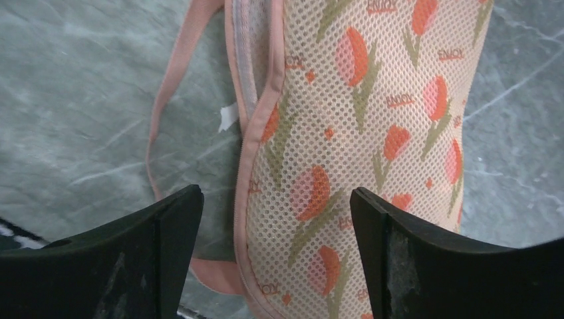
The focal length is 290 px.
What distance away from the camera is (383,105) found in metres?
0.163

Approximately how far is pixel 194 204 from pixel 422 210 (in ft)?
0.467

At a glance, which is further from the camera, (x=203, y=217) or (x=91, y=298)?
(x=203, y=217)

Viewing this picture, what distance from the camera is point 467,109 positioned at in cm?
26.3

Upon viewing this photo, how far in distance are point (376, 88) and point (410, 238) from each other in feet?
0.336

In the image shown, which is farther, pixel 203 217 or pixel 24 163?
pixel 203 217

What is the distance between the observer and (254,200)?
0.154m

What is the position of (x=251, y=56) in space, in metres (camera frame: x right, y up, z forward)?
(-0.019, 0.053, 0.150)

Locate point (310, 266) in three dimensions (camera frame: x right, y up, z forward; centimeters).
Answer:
(1.3, -6.1, 16.0)

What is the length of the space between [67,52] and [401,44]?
17.6 cm

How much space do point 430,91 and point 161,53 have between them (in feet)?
0.523

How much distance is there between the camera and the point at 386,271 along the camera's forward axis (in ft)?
0.323

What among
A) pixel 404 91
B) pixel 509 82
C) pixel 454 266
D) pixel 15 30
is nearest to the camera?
pixel 454 266

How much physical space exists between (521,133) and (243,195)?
0.317 metres

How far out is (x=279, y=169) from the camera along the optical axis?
0.153 metres

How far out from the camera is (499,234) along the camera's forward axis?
327 millimetres

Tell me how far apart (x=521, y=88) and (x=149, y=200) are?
354 millimetres

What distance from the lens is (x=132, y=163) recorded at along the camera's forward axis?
0.159 metres

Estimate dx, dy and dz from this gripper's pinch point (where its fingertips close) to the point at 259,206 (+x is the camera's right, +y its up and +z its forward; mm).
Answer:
(-9, -7, 4)

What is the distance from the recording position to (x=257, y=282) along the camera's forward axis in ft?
0.500

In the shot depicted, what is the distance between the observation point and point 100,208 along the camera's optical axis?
0.156m

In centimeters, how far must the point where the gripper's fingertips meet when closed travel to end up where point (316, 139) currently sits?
3.6

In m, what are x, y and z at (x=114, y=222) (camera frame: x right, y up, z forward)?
(-0.059, -0.022, 0.097)

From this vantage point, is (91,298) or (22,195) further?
(22,195)

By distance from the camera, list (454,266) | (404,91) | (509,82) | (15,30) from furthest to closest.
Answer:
(509,82) > (404,91) > (15,30) > (454,266)

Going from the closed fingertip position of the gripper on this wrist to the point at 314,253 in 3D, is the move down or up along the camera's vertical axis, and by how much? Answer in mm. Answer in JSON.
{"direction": "down", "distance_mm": 34}

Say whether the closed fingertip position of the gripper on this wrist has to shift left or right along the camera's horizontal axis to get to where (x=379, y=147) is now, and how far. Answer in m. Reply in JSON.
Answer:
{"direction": "right", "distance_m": 0.058}
